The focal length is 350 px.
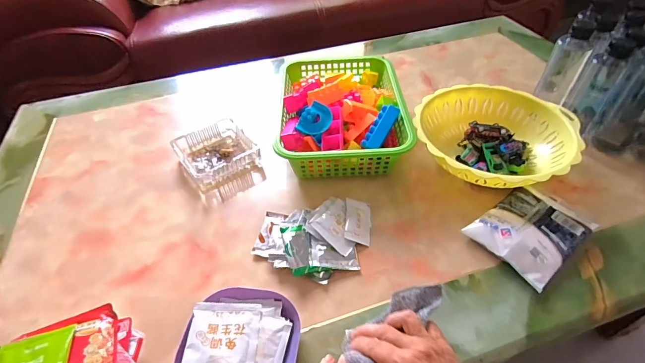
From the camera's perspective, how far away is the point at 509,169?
554 millimetres

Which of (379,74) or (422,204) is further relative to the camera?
(379,74)

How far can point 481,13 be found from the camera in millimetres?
1401

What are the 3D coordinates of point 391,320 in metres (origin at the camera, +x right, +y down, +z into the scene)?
(0.077, 0.154, 0.390)

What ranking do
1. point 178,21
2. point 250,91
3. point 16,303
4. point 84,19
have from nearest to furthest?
point 16,303
point 250,91
point 84,19
point 178,21

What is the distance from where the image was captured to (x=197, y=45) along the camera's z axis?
4.150 feet

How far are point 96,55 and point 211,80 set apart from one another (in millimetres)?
797

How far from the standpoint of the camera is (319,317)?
433mm

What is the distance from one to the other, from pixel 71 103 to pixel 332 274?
0.722 metres

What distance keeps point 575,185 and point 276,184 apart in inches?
19.19

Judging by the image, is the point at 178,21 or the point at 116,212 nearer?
the point at 116,212

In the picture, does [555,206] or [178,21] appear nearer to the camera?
[555,206]

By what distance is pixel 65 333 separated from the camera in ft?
1.253

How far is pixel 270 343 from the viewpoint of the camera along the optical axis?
397 mm

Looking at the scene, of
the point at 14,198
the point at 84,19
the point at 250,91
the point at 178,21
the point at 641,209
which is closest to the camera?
the point at 641,209

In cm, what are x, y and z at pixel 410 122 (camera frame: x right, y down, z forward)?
(14.3, -9.7, 57.4)

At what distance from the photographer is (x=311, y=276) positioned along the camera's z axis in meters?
0.465

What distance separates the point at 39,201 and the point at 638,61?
0.974 metres

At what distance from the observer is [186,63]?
126.9 centimetres

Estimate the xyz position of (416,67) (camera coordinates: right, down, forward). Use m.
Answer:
(0.223, -0.271, 0.836)

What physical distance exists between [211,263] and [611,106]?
2.227ft

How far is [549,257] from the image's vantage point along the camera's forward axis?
1.483 feet

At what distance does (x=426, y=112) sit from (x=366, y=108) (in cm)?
11.2
